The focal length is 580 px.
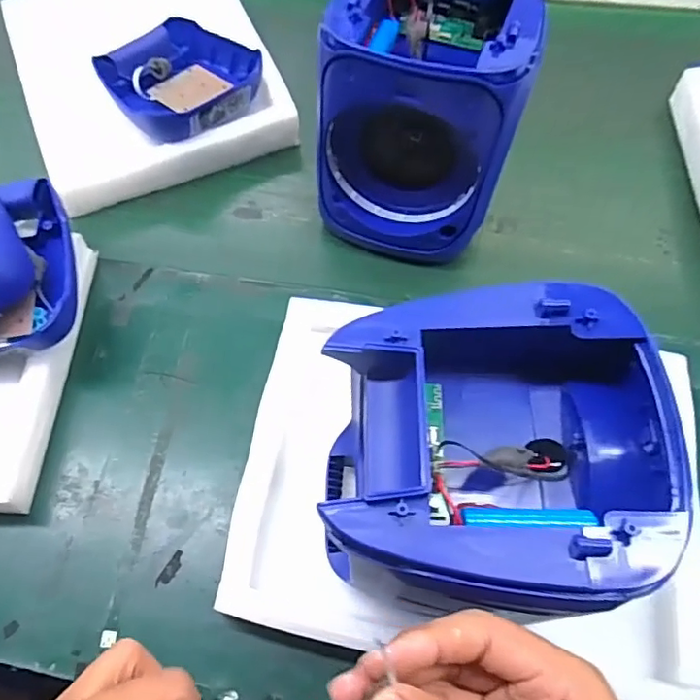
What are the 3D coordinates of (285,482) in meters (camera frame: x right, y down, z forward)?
(-0.057, 0.117, 0.495)

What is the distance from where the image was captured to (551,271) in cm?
65.0

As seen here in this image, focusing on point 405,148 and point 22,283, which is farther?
point 405,148

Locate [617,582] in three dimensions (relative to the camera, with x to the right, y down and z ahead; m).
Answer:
(0.118, 0.105, 0.264)

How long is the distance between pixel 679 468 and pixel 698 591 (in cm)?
21.6

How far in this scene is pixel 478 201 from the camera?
57.1 cm

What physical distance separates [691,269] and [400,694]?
1.969ft

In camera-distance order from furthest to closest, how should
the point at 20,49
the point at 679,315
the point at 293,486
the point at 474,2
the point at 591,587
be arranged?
the point at 20,49, the point at 679,315, the point at 474,2, the point at 293,486, the point at 591,587

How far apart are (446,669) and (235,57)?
71.2cm

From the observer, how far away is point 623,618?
46.6 cm

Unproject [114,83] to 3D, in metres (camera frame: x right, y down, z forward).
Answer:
(-0.282, -0.312, 0.689)

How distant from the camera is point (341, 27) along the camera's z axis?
0.487 m

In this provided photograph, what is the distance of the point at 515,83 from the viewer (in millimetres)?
478

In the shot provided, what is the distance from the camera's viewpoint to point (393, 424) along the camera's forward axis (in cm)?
31.7

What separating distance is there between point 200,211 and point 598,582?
0.619 meters

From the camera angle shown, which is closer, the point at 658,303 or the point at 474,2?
the point at 474,2

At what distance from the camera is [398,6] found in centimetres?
54.7

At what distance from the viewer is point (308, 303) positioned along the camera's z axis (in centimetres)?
55.2

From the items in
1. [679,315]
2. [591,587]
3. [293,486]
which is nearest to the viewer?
[591,587]

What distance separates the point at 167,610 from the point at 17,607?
0.127m

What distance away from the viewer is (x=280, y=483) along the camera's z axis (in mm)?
493

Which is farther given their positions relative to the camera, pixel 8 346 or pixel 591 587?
pixel 8 346

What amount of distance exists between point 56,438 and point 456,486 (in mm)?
383
